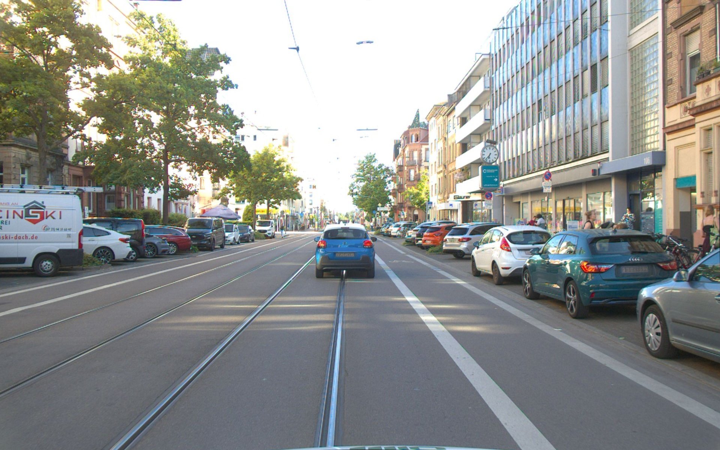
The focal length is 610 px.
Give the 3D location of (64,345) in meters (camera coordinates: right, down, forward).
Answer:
(-3.80, 1.49, 7.62)

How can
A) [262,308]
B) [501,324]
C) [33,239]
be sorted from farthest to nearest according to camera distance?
[33,239] > [262,308] > [501,324]

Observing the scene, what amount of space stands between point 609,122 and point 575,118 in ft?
15.2

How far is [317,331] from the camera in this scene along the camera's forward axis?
8.36m

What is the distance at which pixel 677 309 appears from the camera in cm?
684

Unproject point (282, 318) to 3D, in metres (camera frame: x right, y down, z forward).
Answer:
(-1.33, 1.48, 9.66)

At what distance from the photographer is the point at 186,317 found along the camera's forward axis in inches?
388

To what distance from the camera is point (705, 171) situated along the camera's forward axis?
19.4 metres

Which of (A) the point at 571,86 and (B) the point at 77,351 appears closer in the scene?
(B) the point at 77,351

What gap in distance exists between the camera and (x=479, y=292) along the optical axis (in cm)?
1349

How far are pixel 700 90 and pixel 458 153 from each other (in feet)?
163

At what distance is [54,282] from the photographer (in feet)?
53.5

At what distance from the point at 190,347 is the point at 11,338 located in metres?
2.90

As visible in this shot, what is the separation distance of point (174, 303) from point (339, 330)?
14.8 ft

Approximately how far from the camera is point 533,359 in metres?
6.91

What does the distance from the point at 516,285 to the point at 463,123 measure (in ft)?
179

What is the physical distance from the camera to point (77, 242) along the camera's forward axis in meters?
18.7

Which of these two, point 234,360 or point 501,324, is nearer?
point 234,360

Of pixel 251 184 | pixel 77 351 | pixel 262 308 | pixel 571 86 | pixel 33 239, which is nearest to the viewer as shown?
pixel 77 351

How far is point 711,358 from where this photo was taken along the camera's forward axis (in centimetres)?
685

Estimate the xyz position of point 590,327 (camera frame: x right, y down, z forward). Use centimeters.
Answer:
(338, 153, 913)

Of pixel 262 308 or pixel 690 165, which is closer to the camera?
pixel 262 308

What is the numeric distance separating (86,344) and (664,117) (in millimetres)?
23128
